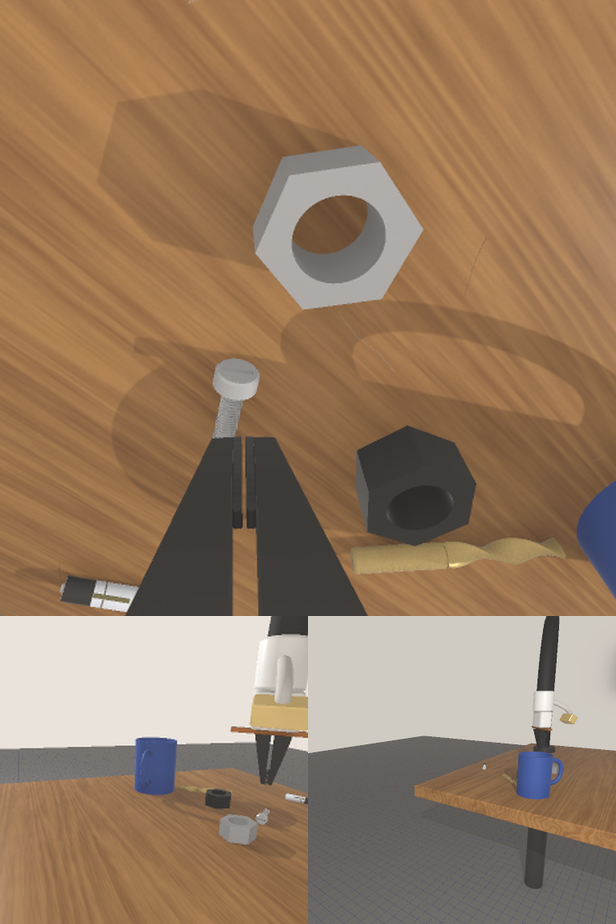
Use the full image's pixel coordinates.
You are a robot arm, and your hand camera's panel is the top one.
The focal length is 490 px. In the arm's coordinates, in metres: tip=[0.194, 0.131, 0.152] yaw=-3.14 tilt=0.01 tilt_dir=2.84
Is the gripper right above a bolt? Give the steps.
Bolt: at (234, 389)
Going straight down, the gripper lands at: (240, 303)
Gap right in the image ≈ -0.002 m
Gap up in the image ≈ -0.023 m
Image right, in the arm's axes = (cos(yaw), sin(yaw)) = (cos(-3.14), sin(-3.14)) = (-1.000, -0.002)
Image up, in the arm's axes = (-sin(yaw), cos(yaw)) = (0.002, -1.000)
Move = gap right * image right + gap up * image up = -0.002 * (-1.000, -0.002) + (-0.023) * (0.002, -1.000) = (0.002, 0.023) m
Target = tip + move = (0.194, 0.131) + (0.002, 0.023) = (0.196, 0.154) m
Distance to move = sqrt(0.002^2 + 0.023^2) = 0.023 m
Lined up (within 0.02 m)? 0.023 >= 0.02, so no
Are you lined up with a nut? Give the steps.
Nut: at (354, 261)
Going straight down, the gripper lands at: (240, 303)
Gap right in the image ≈ 0.033 m
Gap up in the image ≈ 0.020 m
Image right, in the arm's axes = (cos(yaw), sin(yaw)) = (cos(-3.14), sin(-3.14)) = (-1.000, -0.002)
Image up, in the arm's axes = (-sin(yaw), cos(yaw)) = (0.002, -1.000)
Move = gap right * image right + gap up * image up = 0.033 * (-1.000, -0.002) + 0.020 * (0.002, -1.000) = (-0.033, -0.020) m
Target = tip + move = (0.194, 0.131) + (-0.033, -0.020) = (0.161, 0.111) m
Distance to move = sqrt((-0.033)^2 + (-0.020)^2) = 0.039 m
Lined up (within 0.02 m)? 0.039 >= 0.02, so no
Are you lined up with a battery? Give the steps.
Battery: at (96, 593)
Going straight down, the gripper lands at: (240, 303)
Gap right in the image ≈ -0.067 m
Gap up in the image ≈ -0.145 m
Image right, in the arm's axes = (cos(yaw), sin(yaw)) = (cos(-3.14), sin(-3.14)) = (-1.000, -0.002)
Image up, in the arm's axes = (-sin(yaw), cos(yaw)) = (0.002, -1.000)
Move = gap right * image right + gap up * image up = -0.067 * (-1.000, -0.002) + (-0.145) * (0.002, -1.000) = (0.067, 0.145) m
Target = tip + move = (0.194, 0.131) + (0.067, 0.145) = (0.261, 0.276) m
Distance to move = sqrt(0.067^2 + 0.145^2) = 0.160 m
Lined up (within 0.02 m)? 0.160 >= 0.02, so no
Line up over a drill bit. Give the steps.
Drill bit: at (446, 555)
Going straight down, the gripper lands at: (240, 303)
Gap right in the image ≈ 0.089 m
Gap up in the image ≈ -0.123 m
Image right, in the arm's axes = (cos(yaw), sin(yaw)) = (cos(-3.14), sin(-3.14)) = (-1.000, -0.002)
Image up, in the arm's axes = (-sin(yaw), cos(yaw)) = (0.002, -1.000)
Move = gap right * image right + gap up * image up = 0.089 * (-1.000, -0.002) + (-0.123) * (0.002, -1.000) = (-0.089, 0.123) m
Target = tip + move = (0.194, 0.131) + (-0.089, 0.123) = (0.105, 0.254) m
Distance to move = sqrt((-0.089)^2 + 0.123^2) = 0.152 m
Lined up before moving (within 0.02 m)? 0.152 >= 0.02, so no
